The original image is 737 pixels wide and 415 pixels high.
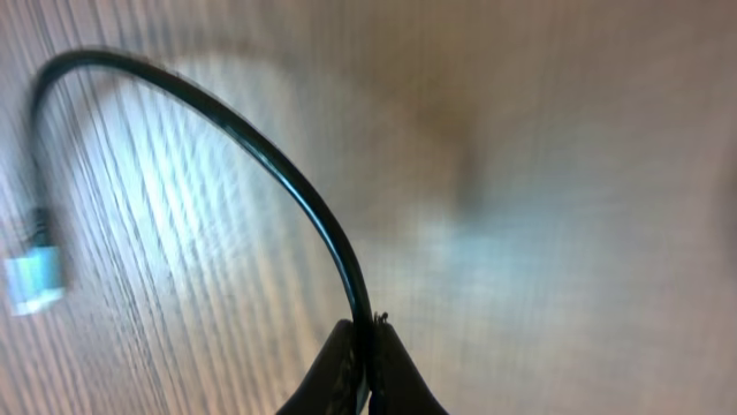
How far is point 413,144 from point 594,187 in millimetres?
61

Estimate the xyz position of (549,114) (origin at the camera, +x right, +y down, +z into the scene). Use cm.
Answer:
(5.6, -2.9, 11.6)

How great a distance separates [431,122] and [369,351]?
7.2 centimetres

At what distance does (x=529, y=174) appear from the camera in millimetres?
122

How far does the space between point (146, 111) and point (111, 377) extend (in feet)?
0.421

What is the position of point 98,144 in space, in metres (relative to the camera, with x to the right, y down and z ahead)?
(-0.098, -0.023, 0.134)

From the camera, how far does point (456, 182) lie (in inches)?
4.95

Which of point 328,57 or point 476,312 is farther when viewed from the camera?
point 476,312

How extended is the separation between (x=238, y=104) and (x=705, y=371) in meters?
0.197

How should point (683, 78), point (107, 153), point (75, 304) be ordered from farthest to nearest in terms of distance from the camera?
point (75, 304), point (107, 153), point (683, 78)

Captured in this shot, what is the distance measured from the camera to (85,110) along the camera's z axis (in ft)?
0.425

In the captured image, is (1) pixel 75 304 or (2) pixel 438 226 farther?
(1) pixel 75 304

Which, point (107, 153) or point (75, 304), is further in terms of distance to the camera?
point (75, 304)

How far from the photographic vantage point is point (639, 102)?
0.112 meters

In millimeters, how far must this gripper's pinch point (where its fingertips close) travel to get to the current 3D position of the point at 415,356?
65

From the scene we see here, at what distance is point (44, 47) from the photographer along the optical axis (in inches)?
4.88

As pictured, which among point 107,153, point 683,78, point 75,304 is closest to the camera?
point 683,78

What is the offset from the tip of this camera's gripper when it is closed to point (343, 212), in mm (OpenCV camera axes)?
(-8, -32, 38)

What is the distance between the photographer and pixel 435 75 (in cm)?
11.5

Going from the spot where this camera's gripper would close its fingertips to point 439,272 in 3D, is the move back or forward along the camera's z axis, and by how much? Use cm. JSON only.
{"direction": "forward", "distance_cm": 4.2}

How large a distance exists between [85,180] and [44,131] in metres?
0.021

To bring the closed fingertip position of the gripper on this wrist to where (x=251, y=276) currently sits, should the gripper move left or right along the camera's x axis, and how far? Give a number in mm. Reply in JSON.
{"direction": "left", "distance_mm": 45}

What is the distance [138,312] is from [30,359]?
6.7 centimetres

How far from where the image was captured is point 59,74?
12.6cm

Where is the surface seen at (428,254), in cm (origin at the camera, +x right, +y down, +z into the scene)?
(2.1, 1.7, 13.5)

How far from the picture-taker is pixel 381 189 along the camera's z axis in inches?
5.08

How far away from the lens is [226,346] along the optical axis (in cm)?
15.9
